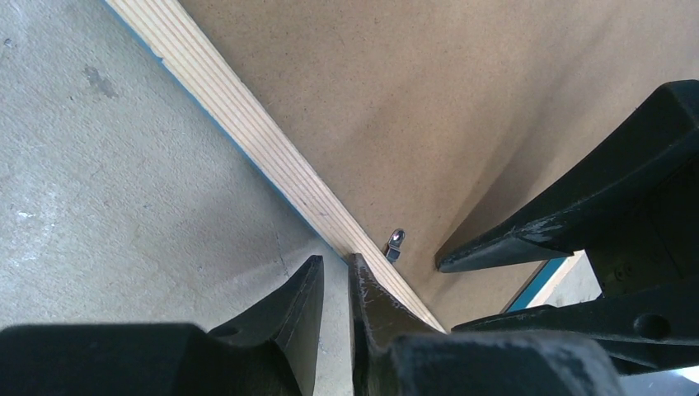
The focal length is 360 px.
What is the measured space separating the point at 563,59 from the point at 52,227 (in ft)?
0.82

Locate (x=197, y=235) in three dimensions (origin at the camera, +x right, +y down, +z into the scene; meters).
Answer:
(-0.060, 0.013, 0.135)

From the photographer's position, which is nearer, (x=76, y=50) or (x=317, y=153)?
(x=76, y=50)

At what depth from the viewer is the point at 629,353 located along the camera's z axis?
0.452 feet

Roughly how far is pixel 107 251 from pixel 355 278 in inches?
3.42

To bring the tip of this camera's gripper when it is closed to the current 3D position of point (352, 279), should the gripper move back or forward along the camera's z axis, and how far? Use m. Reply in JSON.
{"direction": "back", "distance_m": 0.034}

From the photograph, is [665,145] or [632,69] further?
[632,69]

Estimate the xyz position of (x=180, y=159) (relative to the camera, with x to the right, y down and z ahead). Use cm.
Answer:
(-6.2, -1.5, 12.5)

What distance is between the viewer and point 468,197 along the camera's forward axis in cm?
19.0

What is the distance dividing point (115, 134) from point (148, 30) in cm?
3.7

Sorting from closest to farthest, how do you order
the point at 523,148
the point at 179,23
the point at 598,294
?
the point at 179,23, the point at 523,148, the point at 598,294

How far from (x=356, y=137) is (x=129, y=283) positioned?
0.335 feet

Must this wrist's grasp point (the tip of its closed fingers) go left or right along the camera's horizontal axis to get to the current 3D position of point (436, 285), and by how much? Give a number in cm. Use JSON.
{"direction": "right", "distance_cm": 5.3}

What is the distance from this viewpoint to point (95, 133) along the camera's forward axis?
0.11m

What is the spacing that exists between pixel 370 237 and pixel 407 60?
79 mm

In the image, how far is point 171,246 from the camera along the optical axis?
132 mm

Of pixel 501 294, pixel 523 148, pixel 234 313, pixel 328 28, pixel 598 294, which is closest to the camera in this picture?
pixel 328 28

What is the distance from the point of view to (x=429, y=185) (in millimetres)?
174

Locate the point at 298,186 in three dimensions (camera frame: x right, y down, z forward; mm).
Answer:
(-20, -6, 129)

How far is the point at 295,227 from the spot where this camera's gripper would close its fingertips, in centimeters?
2.4

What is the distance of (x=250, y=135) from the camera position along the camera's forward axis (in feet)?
0.38

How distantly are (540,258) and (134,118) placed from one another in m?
0.19

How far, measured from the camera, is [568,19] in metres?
0.19

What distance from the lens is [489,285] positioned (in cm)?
22.2

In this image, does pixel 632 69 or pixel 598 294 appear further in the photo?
pixel 598 294

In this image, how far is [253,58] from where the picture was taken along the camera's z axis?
12.0 cm

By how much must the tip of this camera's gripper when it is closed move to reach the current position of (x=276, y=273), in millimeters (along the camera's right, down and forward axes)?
(-27, 7, 8)
